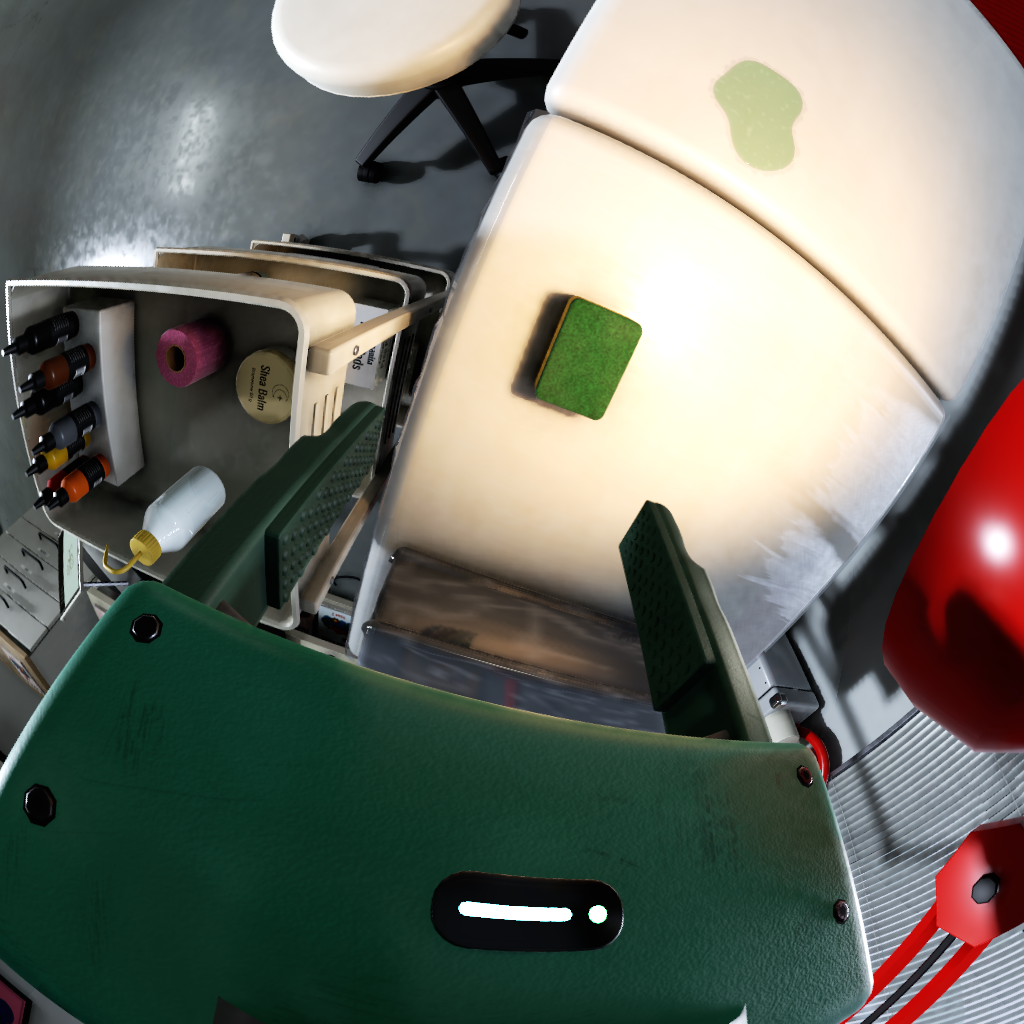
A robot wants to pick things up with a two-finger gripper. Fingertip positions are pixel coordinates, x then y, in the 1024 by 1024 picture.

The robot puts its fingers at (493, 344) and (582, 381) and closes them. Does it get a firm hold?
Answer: No

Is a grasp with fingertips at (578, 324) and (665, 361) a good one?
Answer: No

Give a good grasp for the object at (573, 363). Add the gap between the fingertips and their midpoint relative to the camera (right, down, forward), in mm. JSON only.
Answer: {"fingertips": [[539, 337], [629, 373]], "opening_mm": 87, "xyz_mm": [65, -139, 366]}

